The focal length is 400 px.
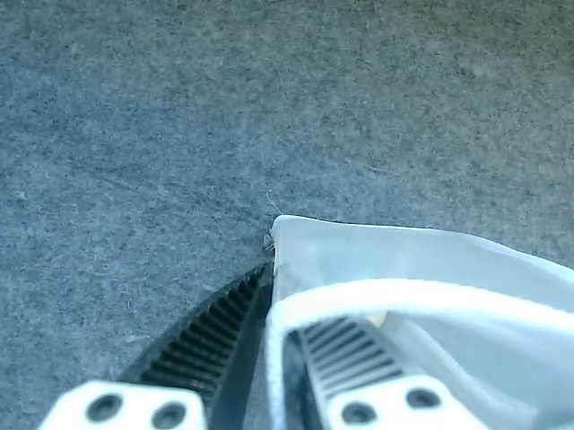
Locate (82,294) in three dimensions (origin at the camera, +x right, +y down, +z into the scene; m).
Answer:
(-0.111, 0.047, 0.226)

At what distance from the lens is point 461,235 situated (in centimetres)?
24.4

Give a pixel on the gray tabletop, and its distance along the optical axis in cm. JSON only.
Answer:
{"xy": [180, 107], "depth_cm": 23.6}

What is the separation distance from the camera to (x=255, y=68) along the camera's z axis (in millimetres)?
241

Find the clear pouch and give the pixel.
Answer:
(422,261)

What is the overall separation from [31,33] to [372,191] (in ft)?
0.710

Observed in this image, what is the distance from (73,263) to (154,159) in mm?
73

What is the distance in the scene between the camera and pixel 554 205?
25.4cm

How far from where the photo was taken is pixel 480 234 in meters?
0.249

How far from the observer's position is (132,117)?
9.17 inches

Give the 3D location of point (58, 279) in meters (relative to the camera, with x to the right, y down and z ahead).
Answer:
(-0.124, 0.039, 0.225)

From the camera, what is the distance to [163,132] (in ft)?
0.768

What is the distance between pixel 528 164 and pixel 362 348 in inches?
8.51

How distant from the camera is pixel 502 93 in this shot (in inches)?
10.03

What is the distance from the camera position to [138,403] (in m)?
0.070

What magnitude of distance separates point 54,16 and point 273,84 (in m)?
0.130
